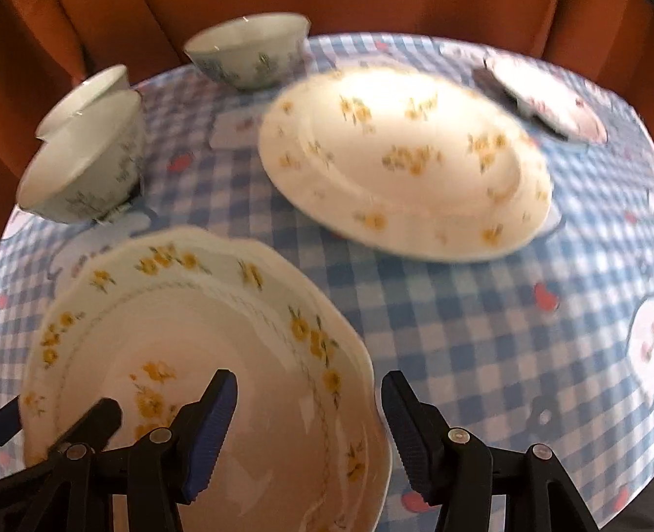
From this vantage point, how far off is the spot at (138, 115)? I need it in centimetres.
15.7 cm
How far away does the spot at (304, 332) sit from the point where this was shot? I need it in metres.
0.127 m
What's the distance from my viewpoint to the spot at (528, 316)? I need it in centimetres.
15.6 cm
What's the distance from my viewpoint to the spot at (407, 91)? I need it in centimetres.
22.8 cm
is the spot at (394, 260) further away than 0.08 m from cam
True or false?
true
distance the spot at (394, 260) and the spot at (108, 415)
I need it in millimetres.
176 mm
